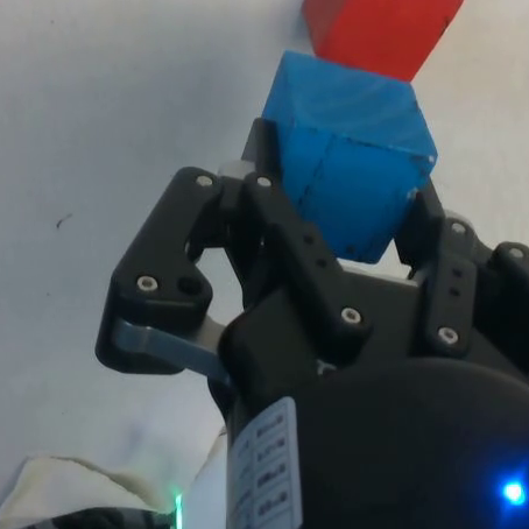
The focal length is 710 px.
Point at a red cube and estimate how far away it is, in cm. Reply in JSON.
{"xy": [383, 19], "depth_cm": 30.1}
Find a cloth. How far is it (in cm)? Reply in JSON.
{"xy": [68, 488], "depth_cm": 64.7}
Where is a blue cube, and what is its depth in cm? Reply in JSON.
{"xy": [352, 153], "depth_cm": 21.4}
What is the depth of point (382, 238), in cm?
23.4
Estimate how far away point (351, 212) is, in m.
0.228
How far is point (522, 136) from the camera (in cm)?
41.4
